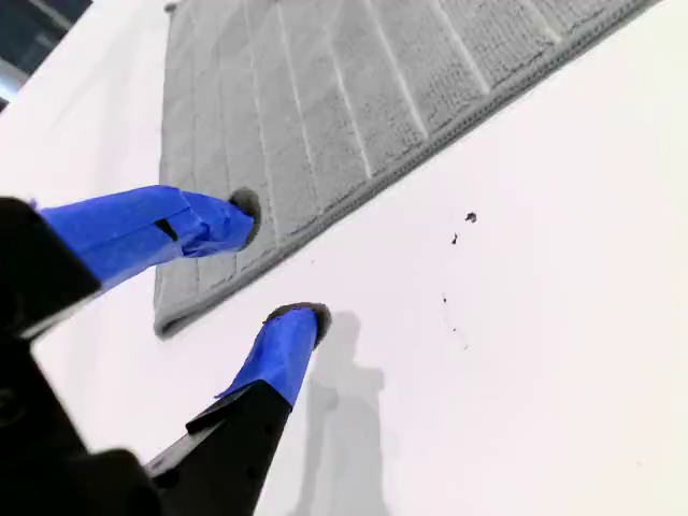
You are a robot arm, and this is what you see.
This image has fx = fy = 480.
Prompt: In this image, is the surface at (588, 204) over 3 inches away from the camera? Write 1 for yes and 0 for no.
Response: 1

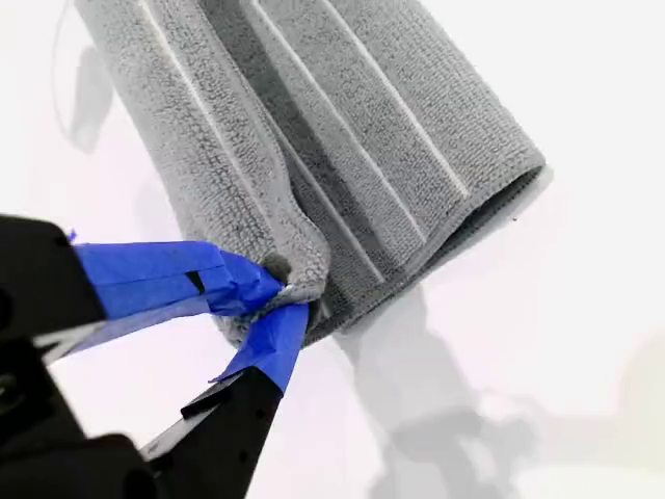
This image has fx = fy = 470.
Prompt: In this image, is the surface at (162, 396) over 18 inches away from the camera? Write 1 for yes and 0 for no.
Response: 0

